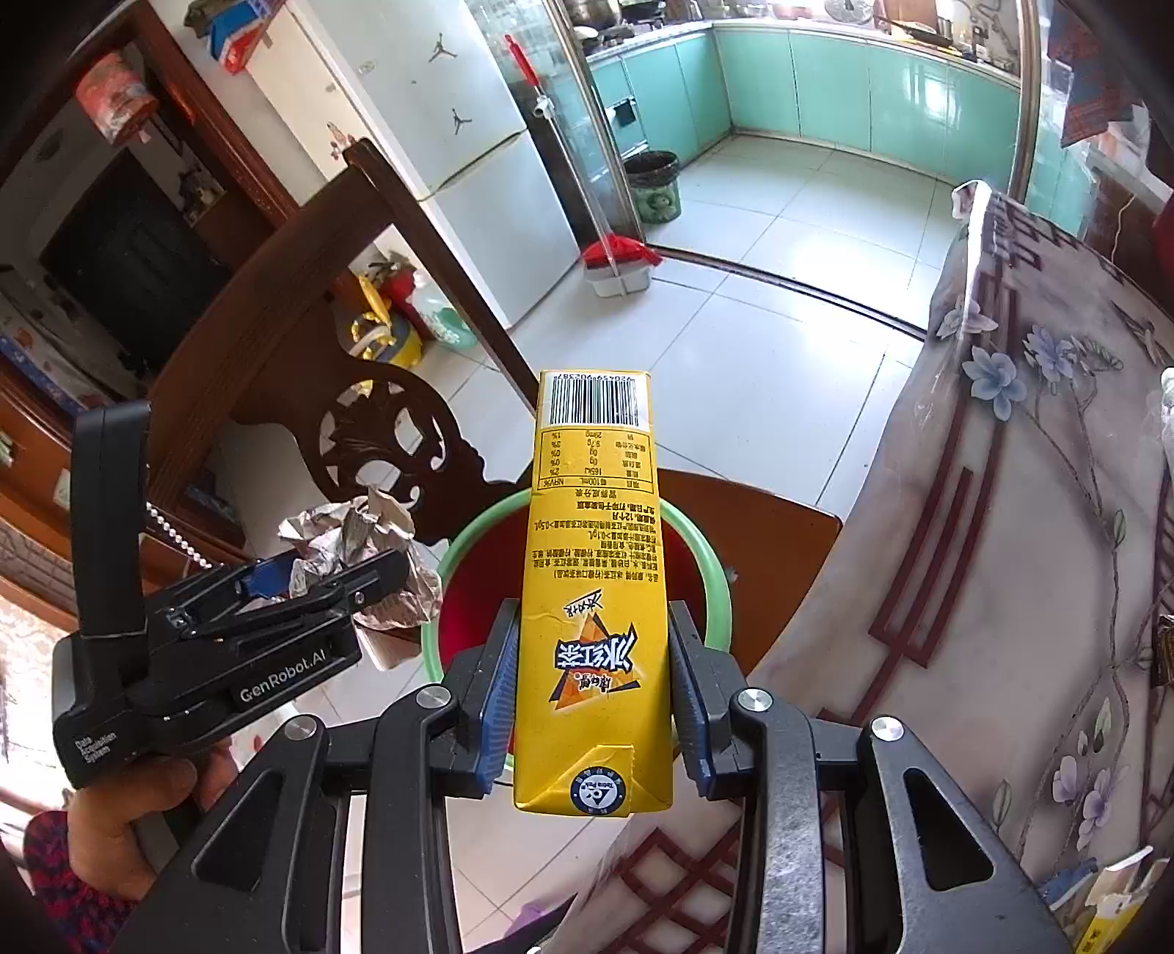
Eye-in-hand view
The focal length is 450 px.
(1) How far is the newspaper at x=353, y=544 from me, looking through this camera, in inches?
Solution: 7
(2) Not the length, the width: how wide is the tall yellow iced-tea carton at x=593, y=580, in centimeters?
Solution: 4
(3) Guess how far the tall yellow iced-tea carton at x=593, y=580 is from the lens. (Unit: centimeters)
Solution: 11
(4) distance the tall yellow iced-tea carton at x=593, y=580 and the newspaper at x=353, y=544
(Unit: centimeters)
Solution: 13
